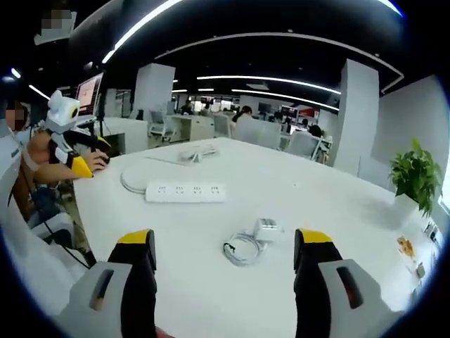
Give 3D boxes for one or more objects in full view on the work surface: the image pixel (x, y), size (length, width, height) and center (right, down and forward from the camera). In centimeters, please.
- white charger with cable: [243, 248]; [10.1, 6.4, 3.8]; [4.7, 12.7, 24.2] cm

